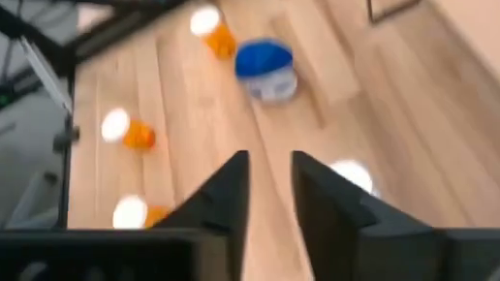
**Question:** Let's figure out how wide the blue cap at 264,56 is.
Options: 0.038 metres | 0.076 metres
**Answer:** 0.038 metres

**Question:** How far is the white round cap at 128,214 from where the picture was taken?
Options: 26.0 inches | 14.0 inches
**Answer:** 14.0 inches

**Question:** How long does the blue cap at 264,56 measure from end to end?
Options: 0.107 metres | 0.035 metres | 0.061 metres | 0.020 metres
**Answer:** 0.061 metres

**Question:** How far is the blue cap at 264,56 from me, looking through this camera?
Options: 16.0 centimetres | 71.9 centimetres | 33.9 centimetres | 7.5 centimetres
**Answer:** 33.9 centimetres

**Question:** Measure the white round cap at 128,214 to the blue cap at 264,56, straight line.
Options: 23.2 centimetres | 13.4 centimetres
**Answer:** 23.2 centimetres

